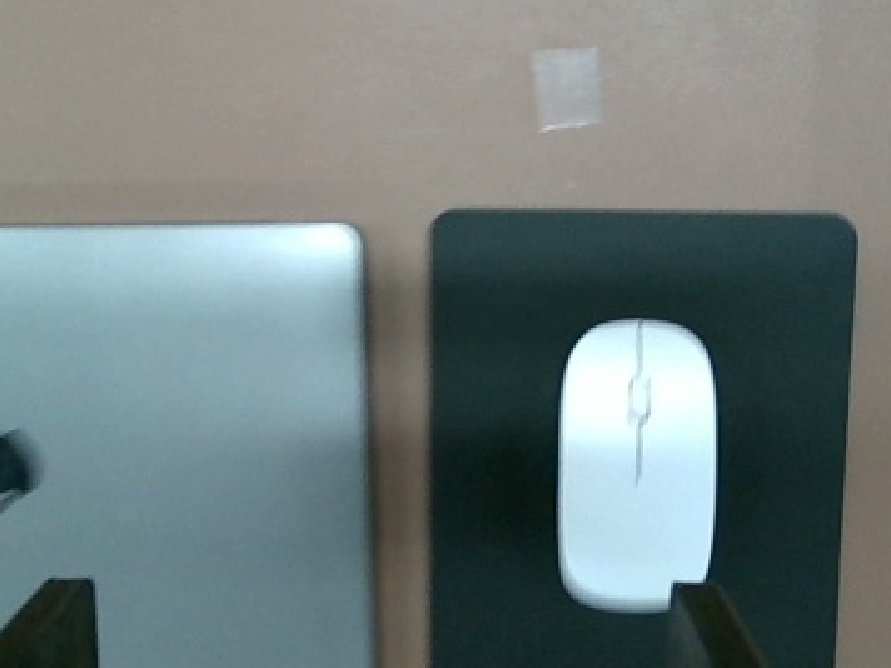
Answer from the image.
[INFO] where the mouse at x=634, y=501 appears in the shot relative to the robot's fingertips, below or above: above
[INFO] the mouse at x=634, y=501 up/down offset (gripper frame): 55 mm down
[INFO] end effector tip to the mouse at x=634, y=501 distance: 221 mm
